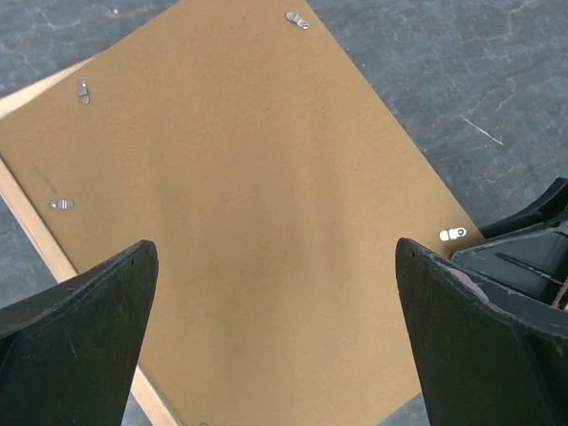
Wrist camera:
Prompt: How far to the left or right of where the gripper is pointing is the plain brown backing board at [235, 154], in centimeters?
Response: 3.7 cm to the left.

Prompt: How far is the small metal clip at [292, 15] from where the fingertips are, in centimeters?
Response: Approx. 29.9 cm.

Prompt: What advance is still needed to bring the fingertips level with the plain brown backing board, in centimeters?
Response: Approx. 19.0 cm.

